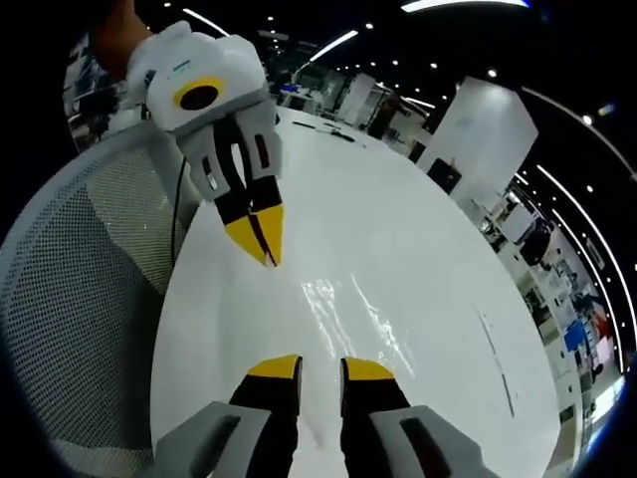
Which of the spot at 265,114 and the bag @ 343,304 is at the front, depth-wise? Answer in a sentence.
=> The nearer one is the spot at 265,114.
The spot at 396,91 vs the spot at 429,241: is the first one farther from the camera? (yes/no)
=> yes
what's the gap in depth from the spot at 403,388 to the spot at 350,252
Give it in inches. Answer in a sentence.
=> The gap is 5.6 inches.
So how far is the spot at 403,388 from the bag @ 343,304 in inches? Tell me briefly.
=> 5.4 inches or so.
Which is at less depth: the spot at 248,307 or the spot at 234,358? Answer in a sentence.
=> The spot at 234,358 sits closer.
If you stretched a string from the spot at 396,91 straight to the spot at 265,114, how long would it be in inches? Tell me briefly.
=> Roughly 226.1 inches in a straight line.
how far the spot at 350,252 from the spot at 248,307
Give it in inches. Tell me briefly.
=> About 7.6 inches apart.
